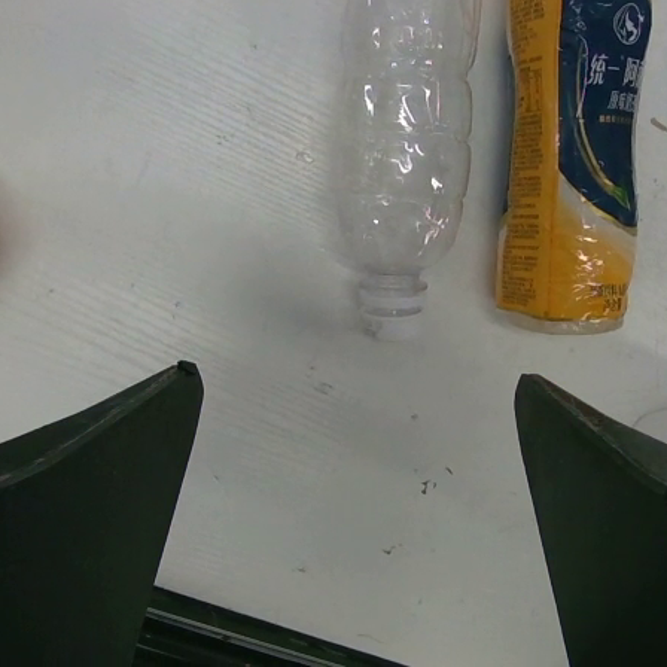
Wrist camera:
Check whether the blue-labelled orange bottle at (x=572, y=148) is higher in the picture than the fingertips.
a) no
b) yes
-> b) yes
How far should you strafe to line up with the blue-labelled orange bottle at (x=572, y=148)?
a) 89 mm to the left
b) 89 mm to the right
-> b) 89 mm to the right
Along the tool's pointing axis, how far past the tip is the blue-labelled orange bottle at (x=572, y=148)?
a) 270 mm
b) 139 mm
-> b) 139 mm
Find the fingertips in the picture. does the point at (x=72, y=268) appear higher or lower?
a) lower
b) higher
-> b) higher
